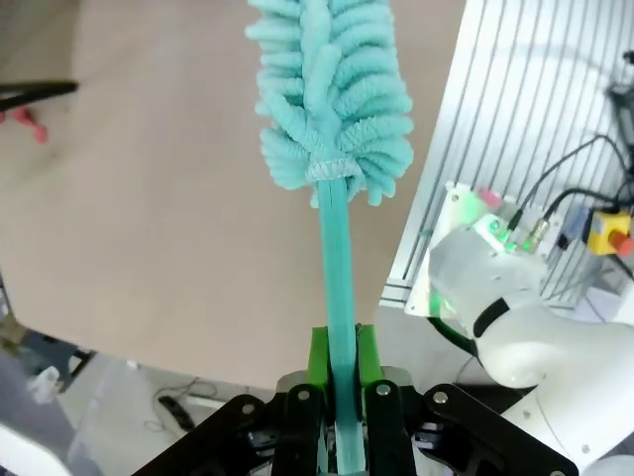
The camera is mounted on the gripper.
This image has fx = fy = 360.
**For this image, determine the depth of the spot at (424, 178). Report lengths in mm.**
About 511 mm from the camera.

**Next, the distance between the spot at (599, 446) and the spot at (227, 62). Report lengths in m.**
0.503 m or so.

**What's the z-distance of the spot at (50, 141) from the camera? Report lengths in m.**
Its depth is about 0.335 m.

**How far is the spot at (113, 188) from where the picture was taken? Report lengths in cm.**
Looks like 36.7 cm.

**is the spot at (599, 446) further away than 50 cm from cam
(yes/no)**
No

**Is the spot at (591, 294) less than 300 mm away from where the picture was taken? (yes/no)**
No

